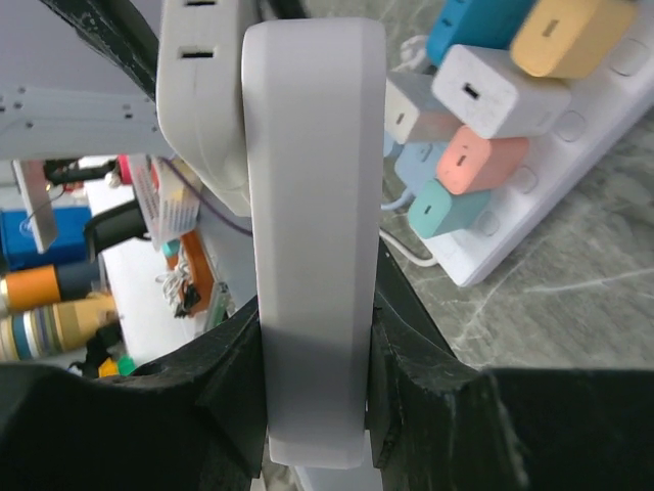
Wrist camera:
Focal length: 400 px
Range to the surface at (186, 310)?
43.6 inches.

What's the range from the camera to the surface at (485, 84)?
8.4 inches.

I'd like the distance from the camera to the surface at (178, 327).
63.1 inches.

What's the z-distance of the surface at (396, 169) from the camera?
14.1 inches.

Which is farther from the spot the photo was taken from, the surface at (192, 298) or the surface at (209, 214)?
The surface at (192, 298).

How far is the surface at (186, 310) from the surface at (209, 214)?
12.8 inches.

How far does the surface at (146, 369) lie from the point of view of this shot?
2.9 inches.

